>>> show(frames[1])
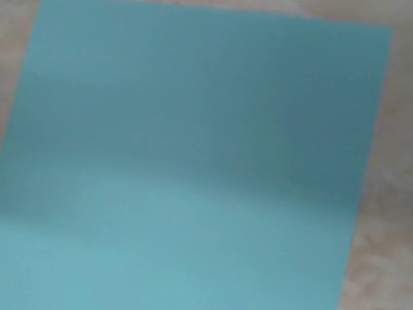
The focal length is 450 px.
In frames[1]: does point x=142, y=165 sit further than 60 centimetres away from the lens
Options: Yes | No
No
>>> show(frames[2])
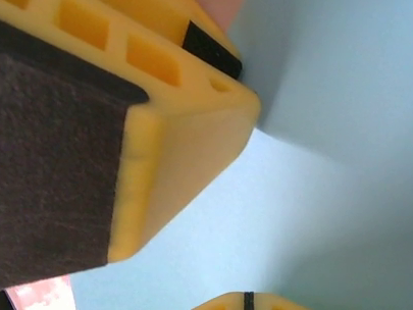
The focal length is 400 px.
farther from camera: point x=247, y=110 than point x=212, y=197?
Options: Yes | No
No
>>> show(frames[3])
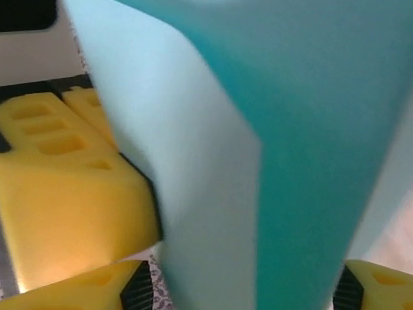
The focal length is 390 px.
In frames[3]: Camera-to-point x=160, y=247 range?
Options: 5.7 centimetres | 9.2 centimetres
9.2 centimetres
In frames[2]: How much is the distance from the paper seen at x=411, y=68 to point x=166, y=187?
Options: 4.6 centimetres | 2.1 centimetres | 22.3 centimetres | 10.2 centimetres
4.6 centimetres
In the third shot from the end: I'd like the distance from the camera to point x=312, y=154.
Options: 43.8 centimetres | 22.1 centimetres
22.1 centimetres
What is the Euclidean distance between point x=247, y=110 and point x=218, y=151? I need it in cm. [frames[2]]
1.0 centimetres
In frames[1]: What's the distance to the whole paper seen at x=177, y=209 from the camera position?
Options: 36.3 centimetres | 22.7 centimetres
22.7 centimetres
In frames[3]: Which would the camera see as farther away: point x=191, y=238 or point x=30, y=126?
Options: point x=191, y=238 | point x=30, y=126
point x=30, y=126
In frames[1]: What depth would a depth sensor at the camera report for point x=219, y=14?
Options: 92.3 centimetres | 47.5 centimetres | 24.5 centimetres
24.5 centimetres
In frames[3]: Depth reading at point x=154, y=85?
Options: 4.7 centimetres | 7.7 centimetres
7.7 centimetres
